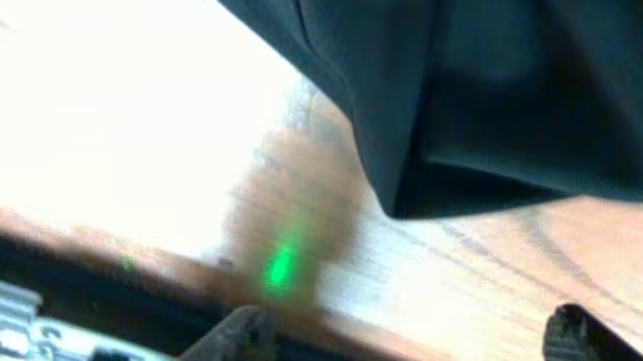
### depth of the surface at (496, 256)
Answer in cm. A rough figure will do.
23

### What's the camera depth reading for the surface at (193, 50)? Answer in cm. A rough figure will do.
18

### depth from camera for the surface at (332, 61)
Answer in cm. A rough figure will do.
15

